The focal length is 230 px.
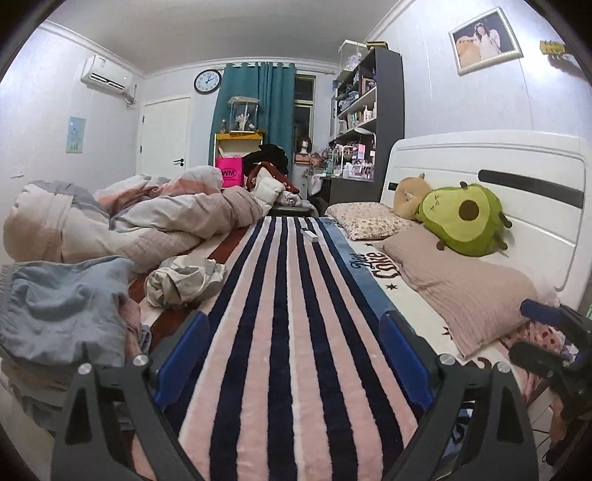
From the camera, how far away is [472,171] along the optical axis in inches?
29.22

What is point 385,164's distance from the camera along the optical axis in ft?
5.134

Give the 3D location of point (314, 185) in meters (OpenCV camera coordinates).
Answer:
(0.181, -0.575, 1.979)

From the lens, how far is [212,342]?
0.367 metres

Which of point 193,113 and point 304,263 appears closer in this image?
point 304,263

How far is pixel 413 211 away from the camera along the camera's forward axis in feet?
3.386

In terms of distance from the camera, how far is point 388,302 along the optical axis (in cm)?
53.9

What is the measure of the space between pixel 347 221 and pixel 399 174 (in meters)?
0.603

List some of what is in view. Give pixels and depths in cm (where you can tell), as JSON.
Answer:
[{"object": "crumpled garment", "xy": [181, 278], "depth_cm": 44.1}, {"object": "blue pants", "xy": [62, 299]}, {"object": "striped blanket", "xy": [289, 333], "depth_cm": 41.5}]

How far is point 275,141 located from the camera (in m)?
2.803

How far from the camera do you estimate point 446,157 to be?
91.4 cm

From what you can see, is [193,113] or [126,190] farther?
[193,113]

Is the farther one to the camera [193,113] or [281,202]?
[193,113]

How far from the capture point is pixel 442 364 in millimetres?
64

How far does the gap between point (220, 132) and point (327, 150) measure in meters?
1.461

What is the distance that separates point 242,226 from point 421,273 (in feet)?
2.858

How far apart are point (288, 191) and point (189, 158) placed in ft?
5.803

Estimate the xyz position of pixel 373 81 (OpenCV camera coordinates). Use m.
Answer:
(0.752, -1.585, 1.623)
